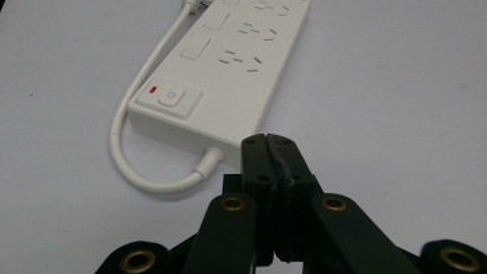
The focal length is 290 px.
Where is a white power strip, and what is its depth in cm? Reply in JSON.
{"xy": [225, 69], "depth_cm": 22.0}
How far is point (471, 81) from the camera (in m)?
0.28
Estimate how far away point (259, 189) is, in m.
0.08
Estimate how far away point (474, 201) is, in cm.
20.2
